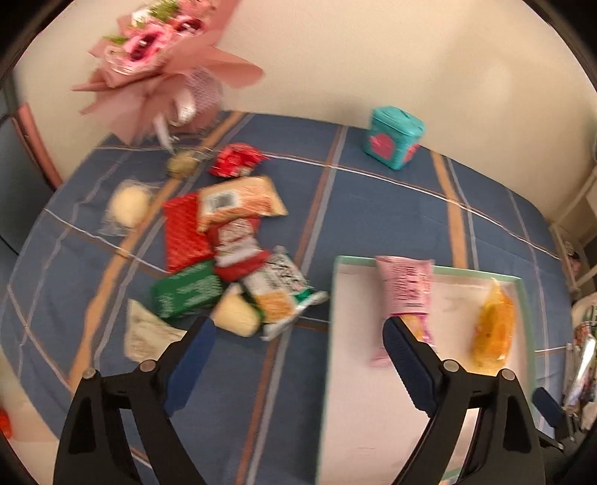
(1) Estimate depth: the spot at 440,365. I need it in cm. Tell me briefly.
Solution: 6.5 centimeters, roughly.
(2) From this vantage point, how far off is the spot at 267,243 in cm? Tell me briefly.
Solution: 25.6 centimeters or so.
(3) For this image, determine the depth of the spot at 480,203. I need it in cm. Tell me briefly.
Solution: 31.9 centimeters.
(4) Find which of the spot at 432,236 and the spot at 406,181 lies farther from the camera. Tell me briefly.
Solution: Probably the spot at 406,181.
